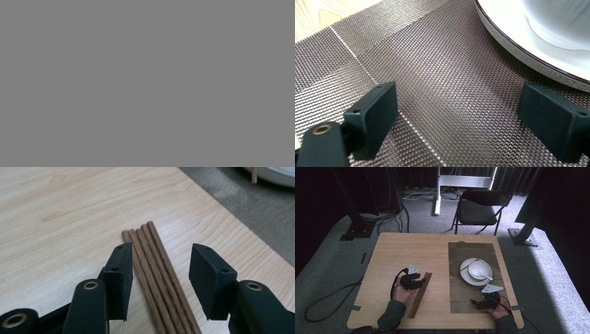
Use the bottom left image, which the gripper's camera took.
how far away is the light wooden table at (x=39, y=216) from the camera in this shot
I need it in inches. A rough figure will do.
7 in.
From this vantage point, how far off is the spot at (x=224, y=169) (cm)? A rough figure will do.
25 cm.
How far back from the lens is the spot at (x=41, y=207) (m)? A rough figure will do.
0.19 m.
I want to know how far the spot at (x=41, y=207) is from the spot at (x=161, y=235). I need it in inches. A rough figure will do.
5 in.
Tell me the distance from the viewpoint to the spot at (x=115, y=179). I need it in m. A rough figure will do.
0.22 m.
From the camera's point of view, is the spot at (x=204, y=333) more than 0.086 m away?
Yes.
